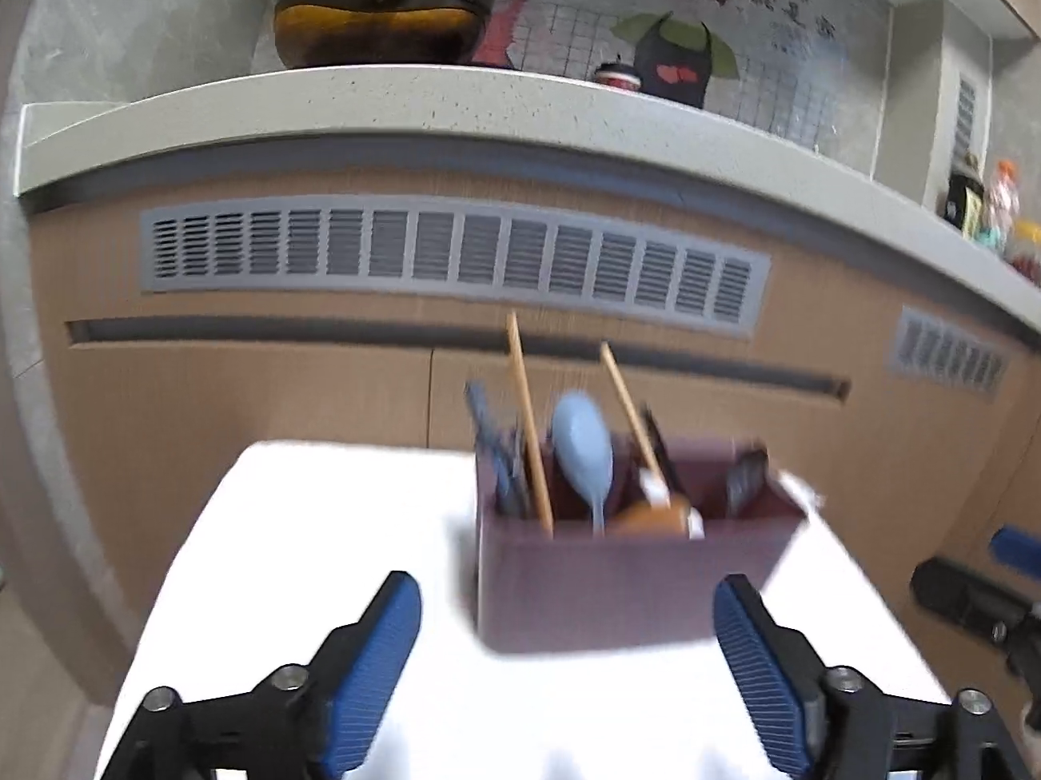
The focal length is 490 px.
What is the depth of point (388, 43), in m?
0.396
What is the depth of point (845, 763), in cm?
5.3
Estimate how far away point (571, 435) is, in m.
0.279
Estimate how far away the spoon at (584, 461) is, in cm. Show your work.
Physical size ≈ 3.1 cm
Edges: (559, 466), (612, 457)
Apparent size = sqrt((612 - 559)^2 + (466 - 457)^2) = 54 px
Depth = focal length * physical size / apparent size = 490 * 3.1 / 54 = 28.1 cm
